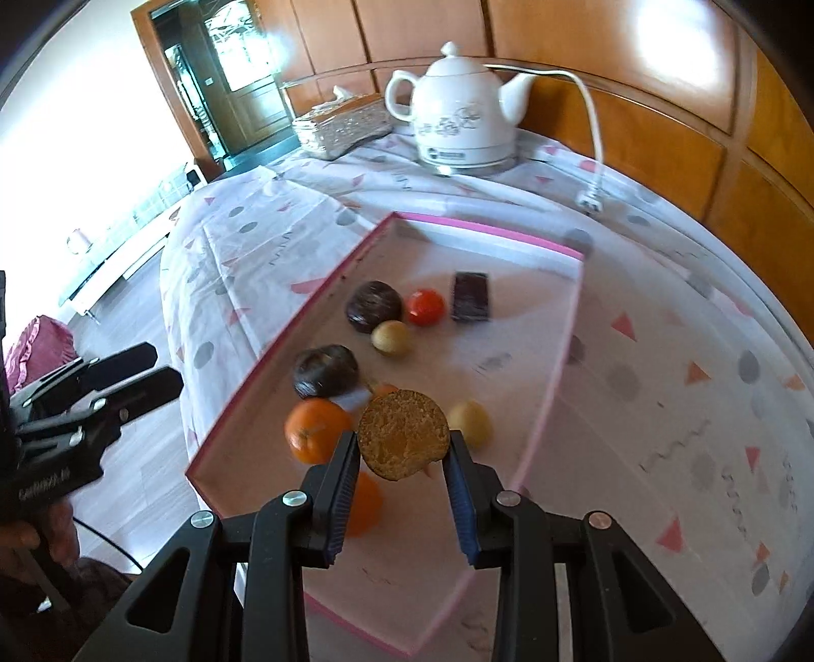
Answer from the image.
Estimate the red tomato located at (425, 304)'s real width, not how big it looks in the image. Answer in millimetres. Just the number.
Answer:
27
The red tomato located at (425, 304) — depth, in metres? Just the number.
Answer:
0.221
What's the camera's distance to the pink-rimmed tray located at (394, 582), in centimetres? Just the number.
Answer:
14.5
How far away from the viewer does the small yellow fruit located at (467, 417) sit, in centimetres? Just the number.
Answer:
17.1
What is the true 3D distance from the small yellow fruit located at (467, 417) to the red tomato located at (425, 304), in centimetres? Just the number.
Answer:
8.9
